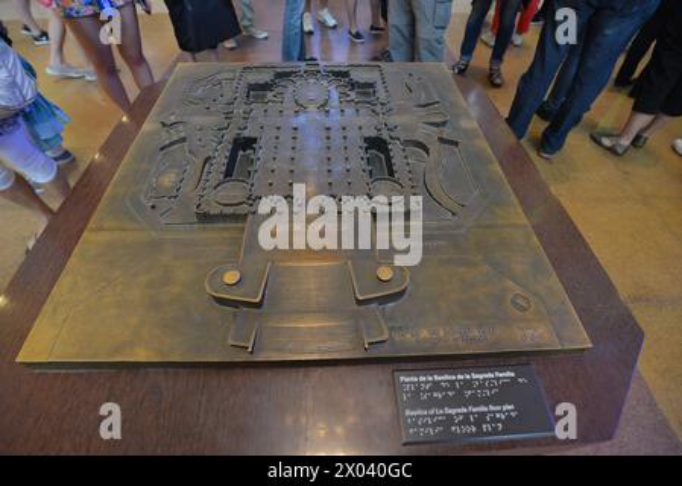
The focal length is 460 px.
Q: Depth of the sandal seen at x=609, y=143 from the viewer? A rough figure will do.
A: Approximately 87 inches.
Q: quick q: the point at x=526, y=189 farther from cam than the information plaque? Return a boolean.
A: True
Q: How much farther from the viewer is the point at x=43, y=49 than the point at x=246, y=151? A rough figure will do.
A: Approximately 69 inches.
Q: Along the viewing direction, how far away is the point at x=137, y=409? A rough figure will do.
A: Approximately 31 inches.
